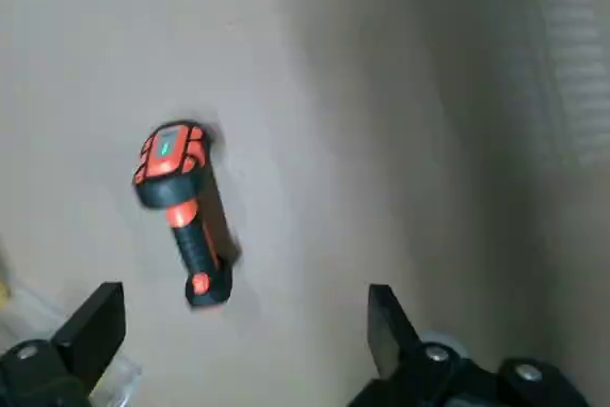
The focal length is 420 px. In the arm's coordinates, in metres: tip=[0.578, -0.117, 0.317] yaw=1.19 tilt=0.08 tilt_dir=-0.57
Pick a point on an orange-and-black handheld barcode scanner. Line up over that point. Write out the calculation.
Orange-and-black handheld barcode scanner: at (170, 176)
Where the gripper would land: (272, 145)
Offset right in the image ≈ -0.092 m
Offset up in the image ≈ -0.014 m
Image right, in the arm's axes = (cos(yaw), sin(yaw)) = (cos(1.19), sin(1.19)) = (0.372, 0.928)
Image up, in the arm's axes = (-sin(yaw), cos(yaw)) = (-0.928, 0.372)
Move = offset right · image right + offset up · image up = -0.092 · (0.372, 0.928) + (-0.014) · (-0.928, 0.372) = (-0.021, -0.091) m
Target = tip + move = (0.578, -0.117) + (-0.021, -0.091) = (0.557, -0.208) m
Length of the move = √((-0.021)² + (-0.091)²) = 0.093 m
Lined up already (within 0.02 m)? 0.093 ≥ 0.02, so no
